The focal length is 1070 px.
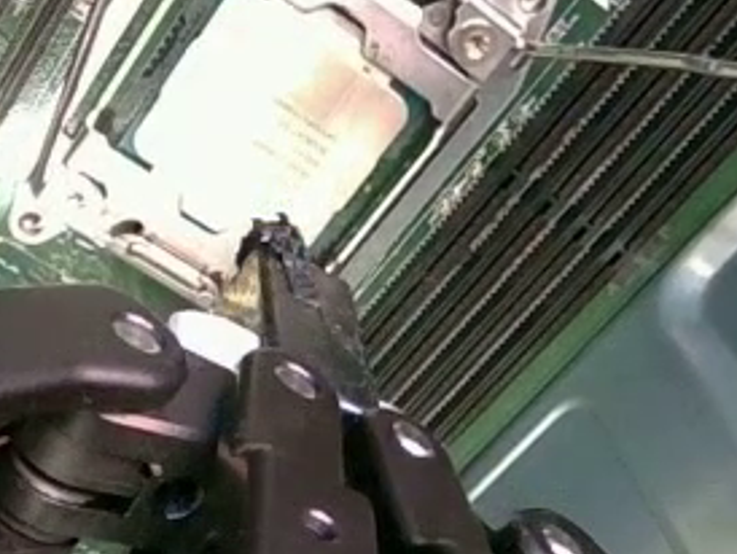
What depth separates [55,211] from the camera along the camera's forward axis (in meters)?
0.217

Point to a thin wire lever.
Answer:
[692,68]

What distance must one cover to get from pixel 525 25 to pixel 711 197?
57 millimetres

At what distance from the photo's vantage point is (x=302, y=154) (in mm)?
216

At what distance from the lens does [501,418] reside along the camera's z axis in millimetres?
257

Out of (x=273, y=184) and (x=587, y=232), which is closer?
(x=273, y=184)

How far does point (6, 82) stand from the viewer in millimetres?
207

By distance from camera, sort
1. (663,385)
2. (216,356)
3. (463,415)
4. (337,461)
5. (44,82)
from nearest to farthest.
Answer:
(337,461) → (216,356) → (44,82) → (663,385) → (463,415)

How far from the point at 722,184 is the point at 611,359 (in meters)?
0.043

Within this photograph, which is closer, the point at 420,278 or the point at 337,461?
the point at 337,461

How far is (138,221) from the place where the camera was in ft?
0.721

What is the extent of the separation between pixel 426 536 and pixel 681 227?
5.93 inches

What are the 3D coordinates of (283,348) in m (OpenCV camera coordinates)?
(-0.011, 0.009, 0.140)

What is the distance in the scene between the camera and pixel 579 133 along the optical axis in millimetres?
229

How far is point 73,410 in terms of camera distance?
0.105 m

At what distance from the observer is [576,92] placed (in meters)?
0.226

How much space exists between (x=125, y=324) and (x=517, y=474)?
0.502 ft

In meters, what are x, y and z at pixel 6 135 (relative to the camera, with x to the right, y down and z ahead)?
(-0.073, -0.029, 0.211)
